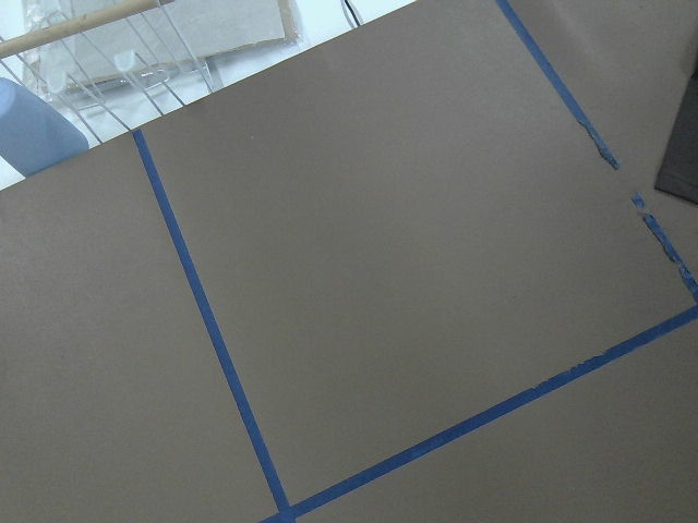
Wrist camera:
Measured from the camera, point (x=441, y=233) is 19 inches away.
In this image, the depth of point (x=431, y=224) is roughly 19 inches.
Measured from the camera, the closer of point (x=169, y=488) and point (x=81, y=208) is point (x=169, y=488).
